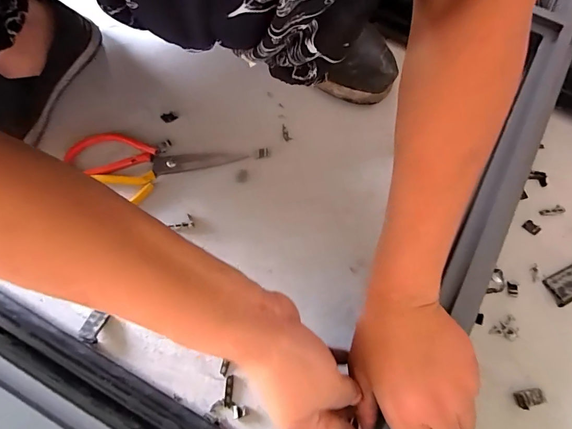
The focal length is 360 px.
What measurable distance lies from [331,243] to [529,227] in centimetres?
22.5

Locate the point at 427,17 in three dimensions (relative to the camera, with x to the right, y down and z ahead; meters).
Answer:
(0.092, -0.127, 0.233)

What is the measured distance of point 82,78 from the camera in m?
0.47

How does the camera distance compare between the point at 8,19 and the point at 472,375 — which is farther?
the point at 8,19

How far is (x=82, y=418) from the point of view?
0.29m

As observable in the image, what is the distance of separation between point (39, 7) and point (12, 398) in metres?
0.37

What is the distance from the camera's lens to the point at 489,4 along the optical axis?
0.20m

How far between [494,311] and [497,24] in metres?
0.29

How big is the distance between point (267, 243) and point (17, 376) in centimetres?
23.9

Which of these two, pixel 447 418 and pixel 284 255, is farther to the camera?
pixel 284 255

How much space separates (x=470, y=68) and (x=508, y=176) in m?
0.16

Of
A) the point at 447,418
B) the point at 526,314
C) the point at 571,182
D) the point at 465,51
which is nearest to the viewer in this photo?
the point at 465,51

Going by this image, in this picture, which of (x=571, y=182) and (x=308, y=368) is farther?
(x=571, y=182)

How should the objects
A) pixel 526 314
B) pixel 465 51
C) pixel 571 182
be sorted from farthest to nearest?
pixel 571 182
pixel 526 314
pixel 465 51

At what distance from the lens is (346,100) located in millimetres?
442

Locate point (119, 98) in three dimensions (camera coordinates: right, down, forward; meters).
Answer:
(-0.208, -0.146, 0.470)

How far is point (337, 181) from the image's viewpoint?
41.6 centimetres

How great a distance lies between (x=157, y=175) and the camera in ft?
1.36

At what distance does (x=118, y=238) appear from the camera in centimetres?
22.7

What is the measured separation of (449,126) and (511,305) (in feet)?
0.80

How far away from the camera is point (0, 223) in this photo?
196 millimetres

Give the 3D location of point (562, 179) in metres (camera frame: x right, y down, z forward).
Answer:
(0.326, -0.041, 0.415)

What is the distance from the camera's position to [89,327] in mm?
359
